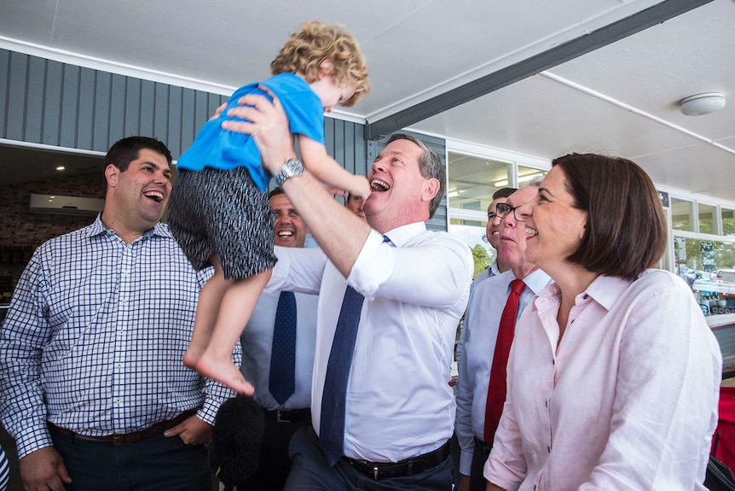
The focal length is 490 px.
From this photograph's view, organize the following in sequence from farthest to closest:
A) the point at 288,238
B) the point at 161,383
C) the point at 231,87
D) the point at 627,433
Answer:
the point at 231,87 > the point at 288,238 > the point at 161,383 > the point at 627,433

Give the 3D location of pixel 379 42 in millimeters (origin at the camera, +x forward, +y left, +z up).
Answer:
(3387, -85, 1398)

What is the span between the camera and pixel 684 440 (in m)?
0.98

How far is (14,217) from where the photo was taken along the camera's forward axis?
9.94 meters

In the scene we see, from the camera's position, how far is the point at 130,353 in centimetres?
195

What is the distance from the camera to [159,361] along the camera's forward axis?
199 cm

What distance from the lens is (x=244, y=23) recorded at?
3.12m

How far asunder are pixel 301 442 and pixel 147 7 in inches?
106

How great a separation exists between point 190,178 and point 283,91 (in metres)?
0.31

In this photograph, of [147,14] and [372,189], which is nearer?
[372,189]

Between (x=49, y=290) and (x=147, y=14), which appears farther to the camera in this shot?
(x=147, y=14)

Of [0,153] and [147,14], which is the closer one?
[147,14]

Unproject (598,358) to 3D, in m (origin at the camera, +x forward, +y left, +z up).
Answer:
(1.13, -0.53, -0.26)

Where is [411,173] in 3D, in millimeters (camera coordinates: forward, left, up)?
(1813, -162, 264)

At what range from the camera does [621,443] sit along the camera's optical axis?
988 millimetres

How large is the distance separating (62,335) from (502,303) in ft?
6.06

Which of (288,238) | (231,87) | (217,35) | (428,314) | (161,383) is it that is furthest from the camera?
(231,87)

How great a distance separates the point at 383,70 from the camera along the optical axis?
12.7ft

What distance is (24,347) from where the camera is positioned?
202 cm

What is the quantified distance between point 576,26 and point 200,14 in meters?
2.38

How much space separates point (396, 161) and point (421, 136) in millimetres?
3867

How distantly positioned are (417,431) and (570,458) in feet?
1.67

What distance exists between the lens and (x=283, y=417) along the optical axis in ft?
7.27
